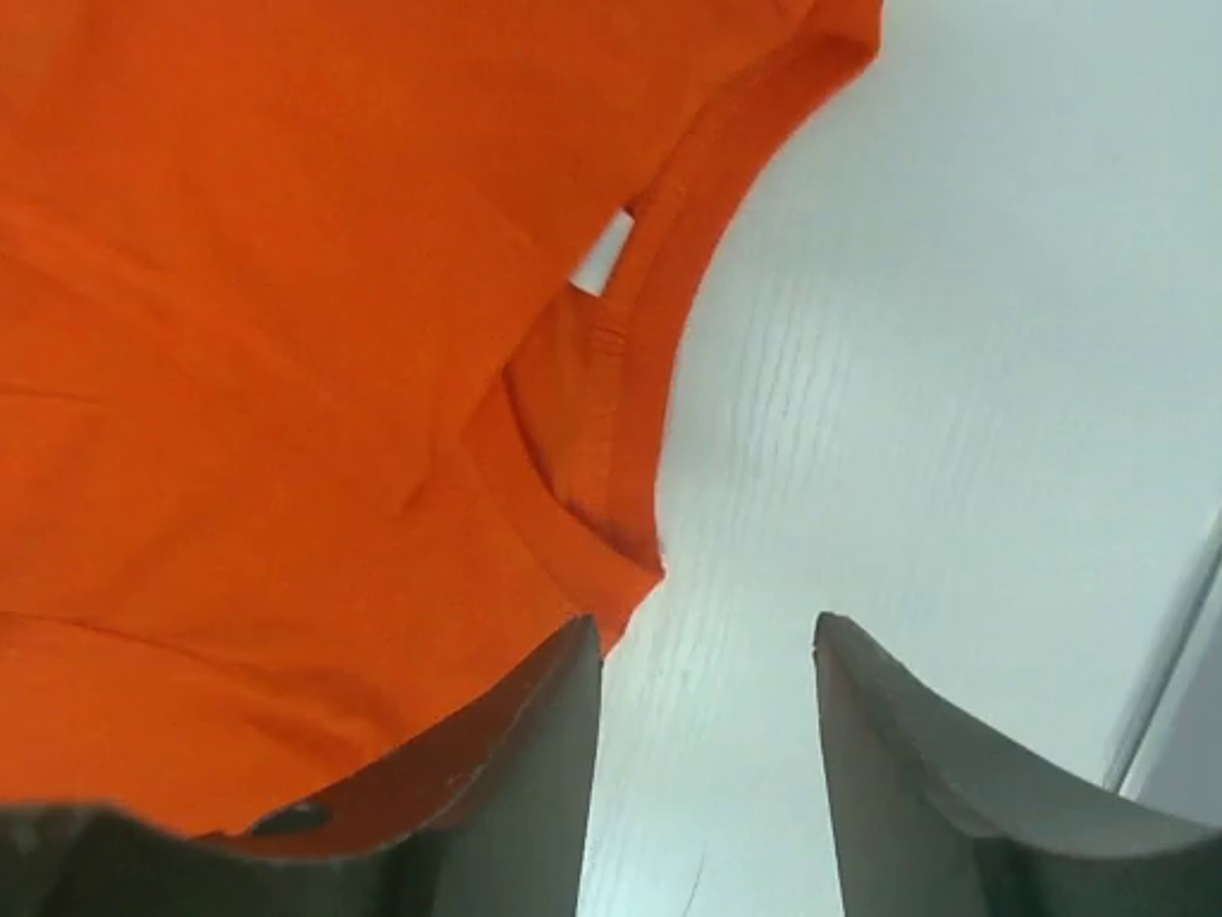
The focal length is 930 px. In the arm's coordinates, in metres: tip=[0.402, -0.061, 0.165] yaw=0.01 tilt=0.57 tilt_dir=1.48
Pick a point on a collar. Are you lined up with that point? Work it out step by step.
Collar: pixel (640, 349)
Going straight down, the gripper lands at: (684, 417)
Error right in the picture ≈ -0.014 m
Error up in the picture ≈ 0.022 m
Picture right, in the arm's axes = (cos(yaw), sin(yaw)) = (cos(0.01), sin(0.01)) = (1.000, 0.010)
Picture up, in the arm's axes = (-sin(yaw), cos(yaw)) = (-0.010, 1.000)
Move = error right × picture right + error up × picture up = -0.014 × (1.000, 0.010) + 0.022 × (-0.010, 1.000) = (-0.014, 0.022) m
New position = tip + move = (0.402, -0.061) + (-0.014, 0.022) = (0.388, -0.039) m
Distance to move = √((-0.014)² + 0.022²) = 0.026 m
Lined up (within 0.02 m)? 0.026 ≥ 0.02, so no
